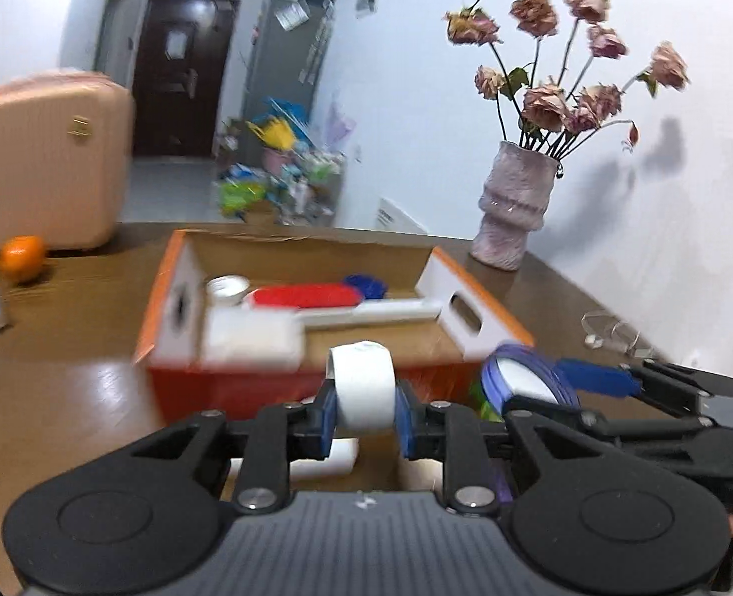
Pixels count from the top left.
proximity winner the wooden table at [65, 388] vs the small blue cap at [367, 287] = wooden table
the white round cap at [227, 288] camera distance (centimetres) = 39.6
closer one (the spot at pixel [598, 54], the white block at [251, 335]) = white block at [251, 335]
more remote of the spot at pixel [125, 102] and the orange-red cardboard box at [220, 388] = spot at pixel [125, 102]
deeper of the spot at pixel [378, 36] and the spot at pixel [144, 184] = spot at pixel [144, 184]
